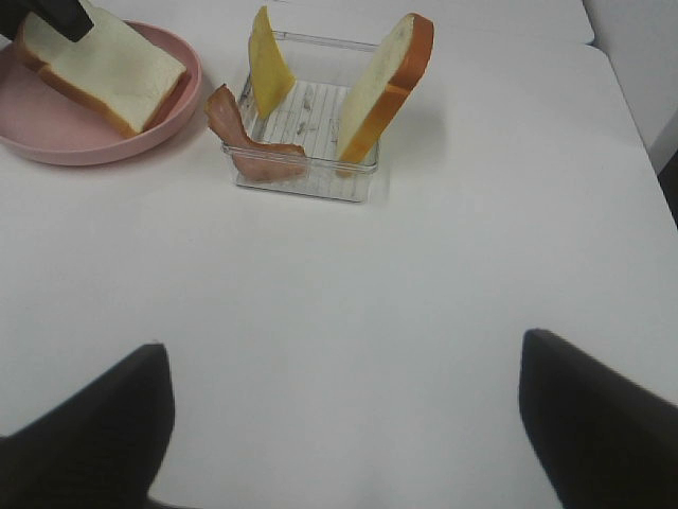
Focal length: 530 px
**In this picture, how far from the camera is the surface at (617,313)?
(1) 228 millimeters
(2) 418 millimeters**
2

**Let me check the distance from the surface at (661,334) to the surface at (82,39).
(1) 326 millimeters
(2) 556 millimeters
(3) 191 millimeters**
2

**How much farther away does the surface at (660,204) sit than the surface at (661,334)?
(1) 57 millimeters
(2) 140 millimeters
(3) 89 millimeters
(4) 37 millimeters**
3

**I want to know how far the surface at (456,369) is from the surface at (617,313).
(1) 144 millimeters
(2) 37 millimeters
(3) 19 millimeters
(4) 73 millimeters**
1

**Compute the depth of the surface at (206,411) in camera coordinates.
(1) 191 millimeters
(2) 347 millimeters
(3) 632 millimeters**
2

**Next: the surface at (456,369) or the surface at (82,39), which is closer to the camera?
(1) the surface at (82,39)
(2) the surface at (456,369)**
2

